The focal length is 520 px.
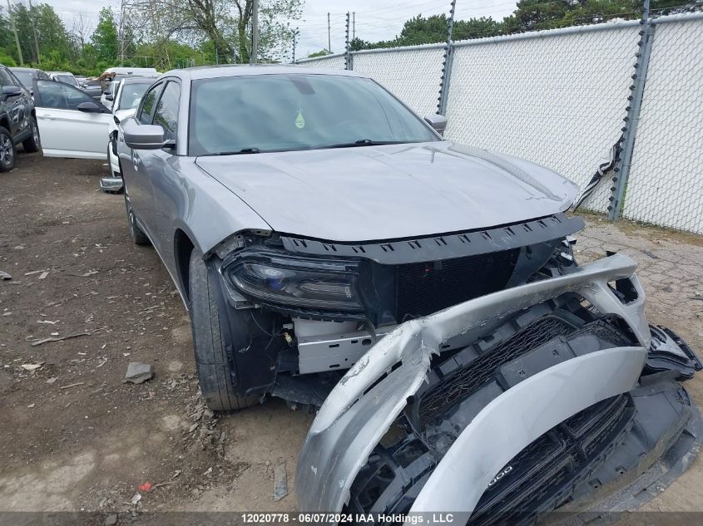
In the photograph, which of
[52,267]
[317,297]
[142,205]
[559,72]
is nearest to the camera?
[317,297]

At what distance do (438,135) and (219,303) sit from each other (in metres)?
2.06

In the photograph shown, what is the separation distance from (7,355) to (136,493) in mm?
1698

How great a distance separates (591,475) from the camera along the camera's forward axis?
1.96 metres

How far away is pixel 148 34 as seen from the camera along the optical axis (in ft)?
71.4

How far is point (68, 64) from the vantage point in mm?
50250

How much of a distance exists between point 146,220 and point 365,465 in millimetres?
2948

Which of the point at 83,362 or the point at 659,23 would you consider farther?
the point at 659,23

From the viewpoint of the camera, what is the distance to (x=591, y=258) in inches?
188

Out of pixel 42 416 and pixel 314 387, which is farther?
pixel 42 416

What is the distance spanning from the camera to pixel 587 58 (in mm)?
6230

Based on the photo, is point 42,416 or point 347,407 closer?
point 347,407

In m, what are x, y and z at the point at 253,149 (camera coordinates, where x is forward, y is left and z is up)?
(2.85, 0.54, 0.63)

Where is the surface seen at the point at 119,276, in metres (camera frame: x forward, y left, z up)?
(4.53, 2.03, -0.12)

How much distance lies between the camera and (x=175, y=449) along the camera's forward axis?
2.38 meters

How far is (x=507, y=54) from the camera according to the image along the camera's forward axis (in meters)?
7.21

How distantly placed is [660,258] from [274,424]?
403 cm

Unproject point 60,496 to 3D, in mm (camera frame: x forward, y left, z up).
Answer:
(2111, 1187, -953)

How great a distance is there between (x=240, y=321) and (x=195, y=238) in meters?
0.44

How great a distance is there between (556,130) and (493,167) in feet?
15.0

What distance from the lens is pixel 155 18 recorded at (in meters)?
20.0

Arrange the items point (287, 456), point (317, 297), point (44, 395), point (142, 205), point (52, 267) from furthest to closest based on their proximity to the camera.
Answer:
point (52, 267) > point (142, 205) > point (44, 395) > point (287, 456) > point (317, 297)

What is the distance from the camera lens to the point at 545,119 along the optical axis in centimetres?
680
